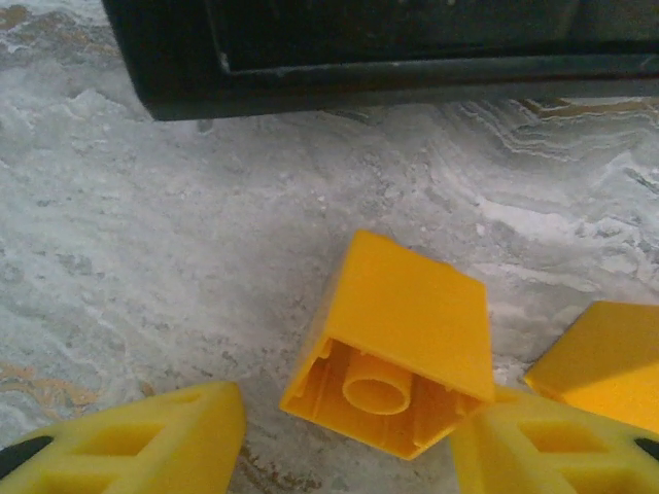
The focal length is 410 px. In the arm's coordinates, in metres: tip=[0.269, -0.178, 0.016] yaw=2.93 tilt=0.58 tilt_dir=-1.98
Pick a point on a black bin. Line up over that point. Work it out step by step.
Black bin: at (360, 62)
Spot straight below the gripper: (340, 399)
Offset right in the picture ≈ -0.001 m
Offset up in the picture ≈ 0.062 m
Picture right, in the arm's axes = (cos(yaw), sin(yaw)) = (cos(2.93), sin(2.93)) = (-0.978, 0.210)
Picture up, in the arm's axes = (-sin(yaw), cos(yaw)) = (-0.210, -0.978)
Move = offset right × picture right + offset up × picture up = -0.001 × (-0.978, 0.210) + 0.062 × (-0.210, -0.978) = (-0.012, -0.061) m
Goal = tip + move = (0.269, -0.178) + (-0.012, -0.061) = (0.257, -0.239) m
Length of the move = √((-0.012)² + (-0.061)²) = 0.062 m
Lined up before the move (within 0.02 m)? 0.062 ≥ 0.02, so no
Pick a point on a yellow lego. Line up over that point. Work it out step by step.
Yellow lego: at (412, 310)
Spot straight below the gripper: (340, 399)
Offset right in the picture ≈ 0.010 m
Offset up in the picture ≈ 0.022 m
Picture right, in the arm's axes = (cos(yaw), sin(yaw)) = (cos(2.93), sin(2.93)) = (-0.978, 0.210)
Picture up, in the arm's axes = (-sin(yaw), cos(yaw)) = (-0.210, -0.978)
Move = offset right × picture right + offset up × picture up = 0.010 × (-0.978, 0.210) + 0.022 × (-0.210, -0.978) = (-0.014, -0.019) m
Goal = tip + move = (0.269, -0.178) + (-0.014, -0.019) = (0.255, -0.197) m
Length of the move = √((-0.014)² + (-0.019)²) = 0.024 m
Lined up before the move (within 0.02 m)? 0.024 ≥ 0.02, so no
